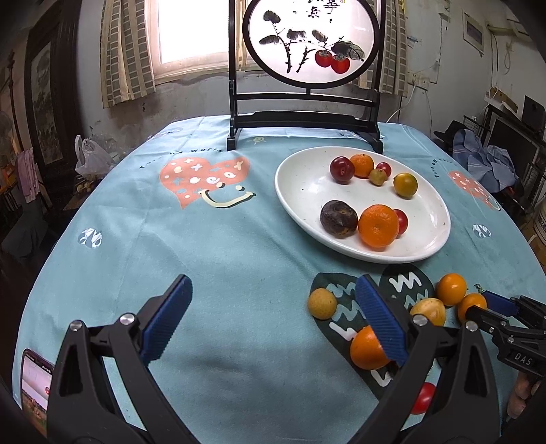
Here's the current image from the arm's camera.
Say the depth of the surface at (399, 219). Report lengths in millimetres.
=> 215
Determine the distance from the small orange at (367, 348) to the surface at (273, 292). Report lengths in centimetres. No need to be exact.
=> 10
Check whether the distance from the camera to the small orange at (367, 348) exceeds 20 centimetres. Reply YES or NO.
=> NO
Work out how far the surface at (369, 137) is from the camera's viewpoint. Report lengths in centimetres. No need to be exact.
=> 48
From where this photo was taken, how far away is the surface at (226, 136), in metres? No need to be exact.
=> 0.47
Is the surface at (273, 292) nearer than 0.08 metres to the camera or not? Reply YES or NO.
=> NO
